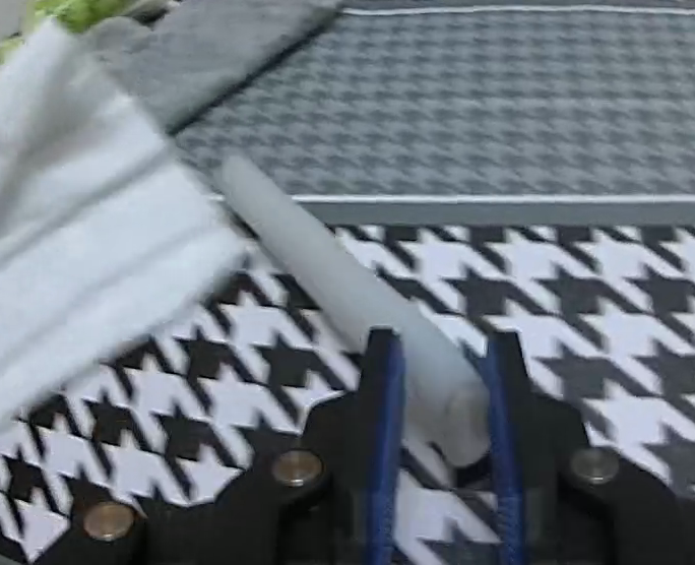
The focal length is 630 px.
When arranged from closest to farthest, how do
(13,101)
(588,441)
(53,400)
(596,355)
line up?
(588,441) < (596,355) < (53,400) < (13,101)

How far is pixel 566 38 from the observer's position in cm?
21.4

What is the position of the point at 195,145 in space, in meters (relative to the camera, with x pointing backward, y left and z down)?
(-0.219, 0.056, -0.048)

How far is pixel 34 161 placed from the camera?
20.5cm

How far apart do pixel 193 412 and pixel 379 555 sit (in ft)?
0.303

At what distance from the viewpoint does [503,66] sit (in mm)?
211

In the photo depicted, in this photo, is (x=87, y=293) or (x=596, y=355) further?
(x=87, y=293)

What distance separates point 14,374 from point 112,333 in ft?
0.126

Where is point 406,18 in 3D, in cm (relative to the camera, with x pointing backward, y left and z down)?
(-24.0, -2.3, -10.8)

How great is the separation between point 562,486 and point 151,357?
0.125 m

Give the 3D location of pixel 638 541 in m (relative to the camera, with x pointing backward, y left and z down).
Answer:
(-0.066, -0.034, 0.033)

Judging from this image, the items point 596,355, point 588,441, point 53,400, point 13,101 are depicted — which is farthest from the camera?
point 13,101

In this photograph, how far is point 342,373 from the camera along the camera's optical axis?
15.7cm

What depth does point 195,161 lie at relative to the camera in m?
0.214

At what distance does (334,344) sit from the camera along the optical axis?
0.532 feet

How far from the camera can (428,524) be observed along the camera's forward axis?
0.131 m

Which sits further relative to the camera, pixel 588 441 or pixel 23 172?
pixel 23 172

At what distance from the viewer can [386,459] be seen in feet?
0.303

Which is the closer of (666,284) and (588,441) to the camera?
(588,441)

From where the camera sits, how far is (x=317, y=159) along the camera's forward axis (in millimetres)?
201

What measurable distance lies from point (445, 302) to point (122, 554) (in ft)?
0.363

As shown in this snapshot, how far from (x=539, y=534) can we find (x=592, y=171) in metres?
0.131
